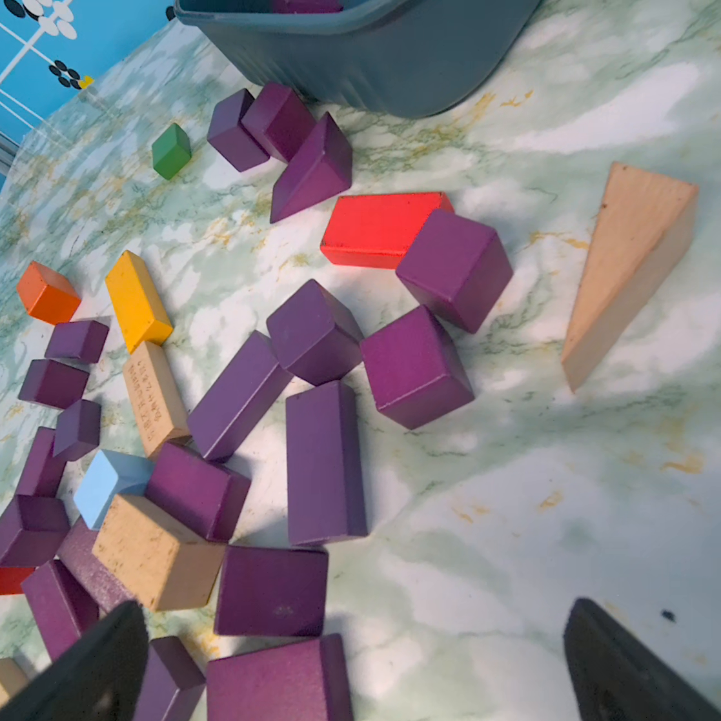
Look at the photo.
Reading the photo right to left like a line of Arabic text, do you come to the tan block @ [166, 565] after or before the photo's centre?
After

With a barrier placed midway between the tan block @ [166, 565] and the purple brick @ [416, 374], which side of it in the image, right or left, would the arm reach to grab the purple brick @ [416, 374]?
Right

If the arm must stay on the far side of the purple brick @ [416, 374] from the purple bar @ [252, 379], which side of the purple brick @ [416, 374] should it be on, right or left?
Right

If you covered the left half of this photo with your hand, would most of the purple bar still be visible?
No

